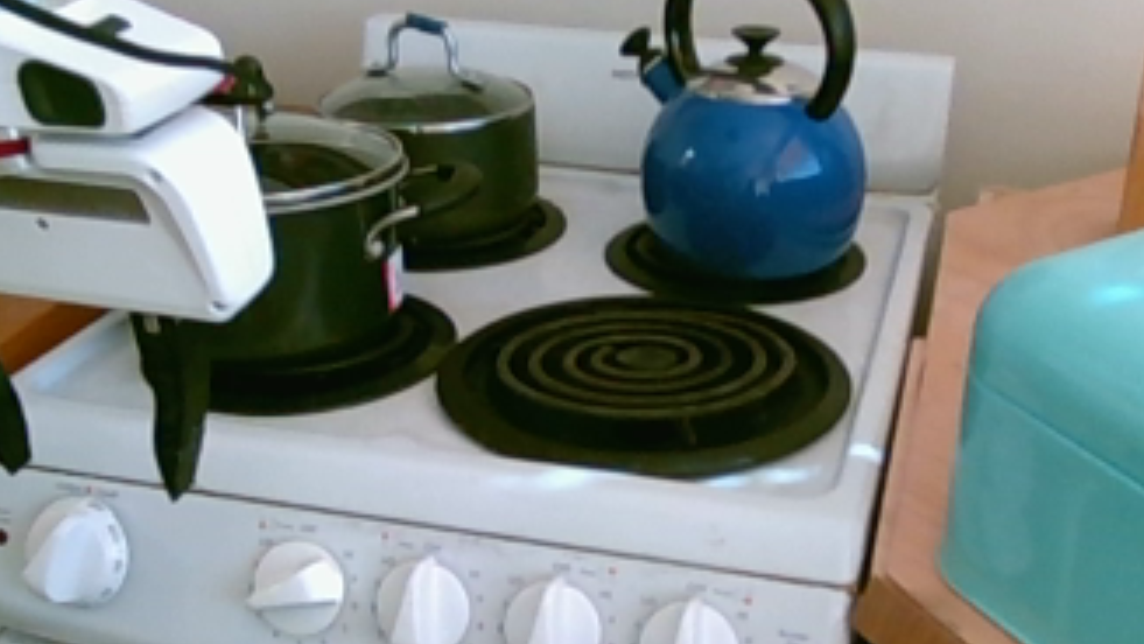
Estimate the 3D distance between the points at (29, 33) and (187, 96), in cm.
5.5
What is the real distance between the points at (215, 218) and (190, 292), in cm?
3.5
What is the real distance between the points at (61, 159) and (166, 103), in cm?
5.0
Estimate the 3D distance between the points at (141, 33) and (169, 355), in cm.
12.7
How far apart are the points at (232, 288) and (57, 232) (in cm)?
7.3
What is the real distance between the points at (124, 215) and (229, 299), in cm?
4.9
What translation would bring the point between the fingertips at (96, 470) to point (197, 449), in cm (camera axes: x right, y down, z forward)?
5.0, -1.0, -1.2
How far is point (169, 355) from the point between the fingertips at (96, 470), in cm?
9.3
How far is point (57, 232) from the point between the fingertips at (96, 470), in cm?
12.8
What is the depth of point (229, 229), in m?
0.518
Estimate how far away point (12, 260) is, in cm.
54.4
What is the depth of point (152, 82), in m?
0.485
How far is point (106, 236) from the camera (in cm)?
52.6
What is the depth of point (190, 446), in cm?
59.6
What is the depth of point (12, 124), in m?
0.491
